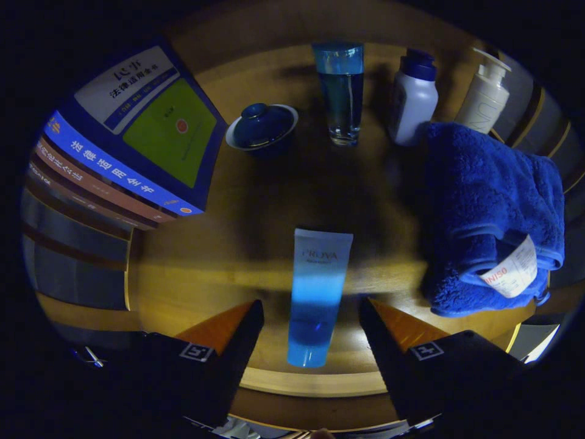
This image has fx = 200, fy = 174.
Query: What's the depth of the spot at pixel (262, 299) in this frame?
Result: I'd say 16.6 cm.
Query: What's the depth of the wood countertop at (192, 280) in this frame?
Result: I'd say 19.0 cm.
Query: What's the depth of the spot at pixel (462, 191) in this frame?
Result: I'd say 8.4 cm.
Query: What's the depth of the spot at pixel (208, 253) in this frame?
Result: I'd say 19.6 cm.
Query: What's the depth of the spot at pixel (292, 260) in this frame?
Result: I'd say 17.3 cm.
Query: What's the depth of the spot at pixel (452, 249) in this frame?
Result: I'd say 9.0 cm.
